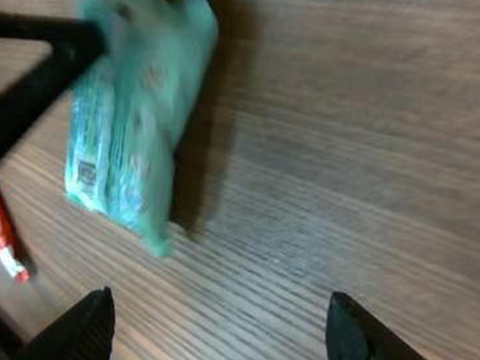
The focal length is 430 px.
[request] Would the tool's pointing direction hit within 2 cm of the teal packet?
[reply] no
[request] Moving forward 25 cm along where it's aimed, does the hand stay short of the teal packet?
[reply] no
